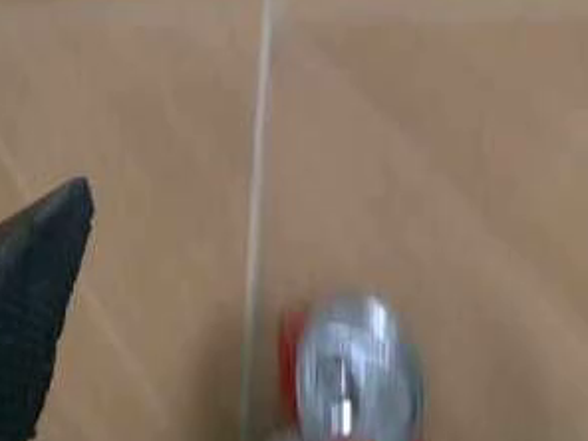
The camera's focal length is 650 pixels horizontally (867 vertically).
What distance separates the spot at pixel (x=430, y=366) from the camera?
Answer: 11.7 inches
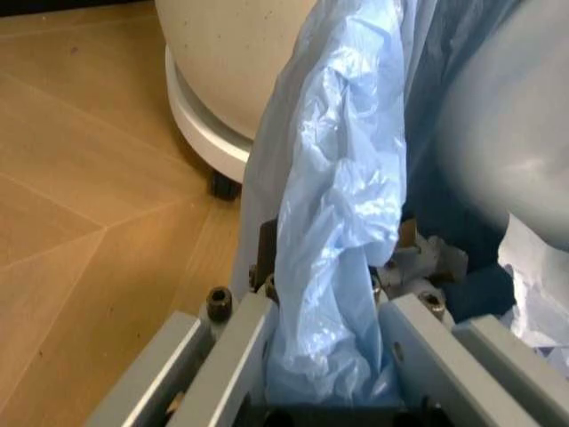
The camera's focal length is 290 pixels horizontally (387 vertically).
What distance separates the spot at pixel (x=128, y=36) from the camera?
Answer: 25.9 inches
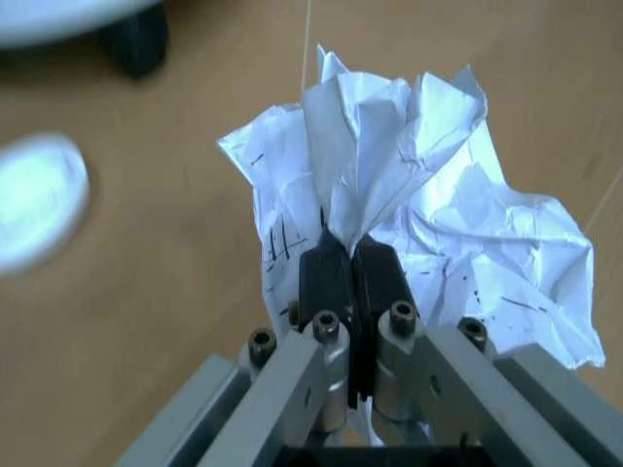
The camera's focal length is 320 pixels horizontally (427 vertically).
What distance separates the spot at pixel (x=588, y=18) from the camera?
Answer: 13.4 inches
